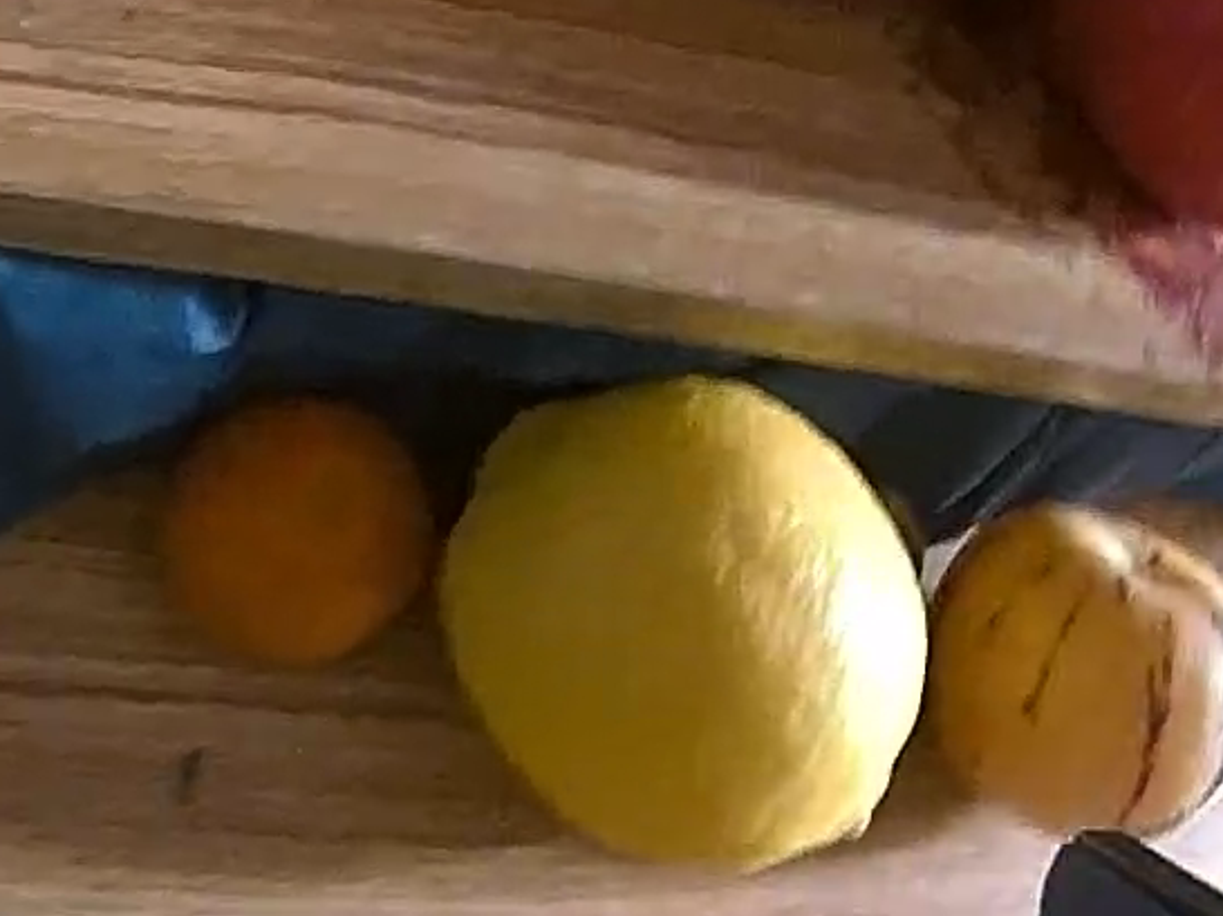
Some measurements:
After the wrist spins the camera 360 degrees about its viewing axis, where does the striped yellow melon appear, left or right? right
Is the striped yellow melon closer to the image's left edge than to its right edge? no
